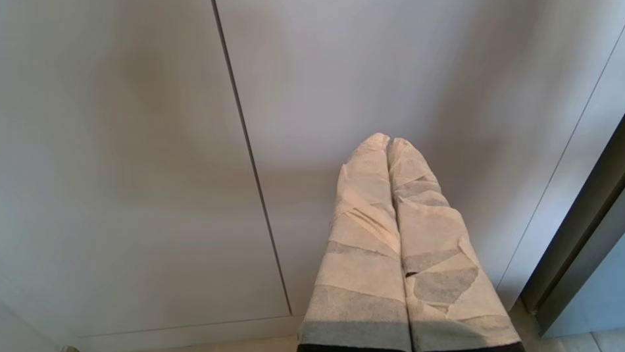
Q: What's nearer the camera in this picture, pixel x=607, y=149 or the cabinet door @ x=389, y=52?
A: the cabinet door @ x=389, y=52
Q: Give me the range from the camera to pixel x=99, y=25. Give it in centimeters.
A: 43.0 centimeters
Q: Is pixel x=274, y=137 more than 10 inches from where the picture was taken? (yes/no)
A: yes
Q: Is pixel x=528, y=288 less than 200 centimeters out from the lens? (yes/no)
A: yes
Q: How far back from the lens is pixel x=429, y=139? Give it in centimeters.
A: 58.7 centimeters
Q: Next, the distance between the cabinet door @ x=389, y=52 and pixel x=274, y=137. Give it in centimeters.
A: 18.1 centimeters
